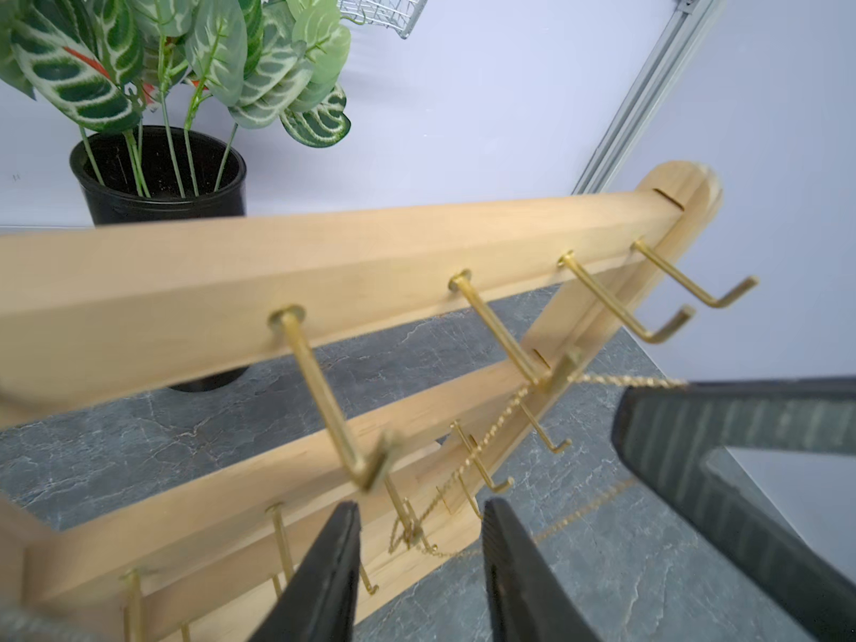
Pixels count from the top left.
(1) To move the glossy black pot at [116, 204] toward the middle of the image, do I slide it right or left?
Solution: right
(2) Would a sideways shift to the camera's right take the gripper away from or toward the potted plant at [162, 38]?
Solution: away from
